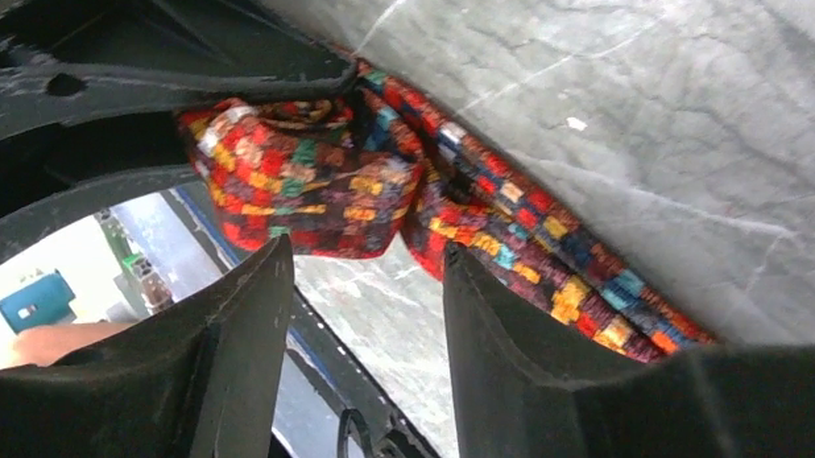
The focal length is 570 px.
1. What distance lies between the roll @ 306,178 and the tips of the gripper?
About 2.6 cm straight-line.
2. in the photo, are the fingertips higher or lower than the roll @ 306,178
In the photo, the fingertips appear lower than the roll @ 306,178.
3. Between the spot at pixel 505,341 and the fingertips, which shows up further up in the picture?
The fingertips are further up in the picture.
